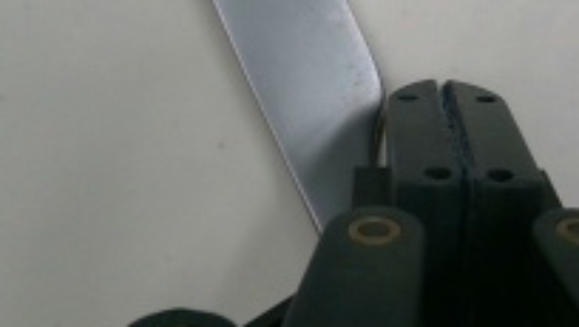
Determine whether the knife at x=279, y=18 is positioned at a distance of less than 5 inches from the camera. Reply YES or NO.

YES

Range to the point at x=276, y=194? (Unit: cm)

10.6

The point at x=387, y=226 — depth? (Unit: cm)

7.4

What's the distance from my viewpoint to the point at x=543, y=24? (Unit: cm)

11.1

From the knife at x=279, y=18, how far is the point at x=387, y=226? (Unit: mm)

42

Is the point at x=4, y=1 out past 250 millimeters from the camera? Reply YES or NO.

NO

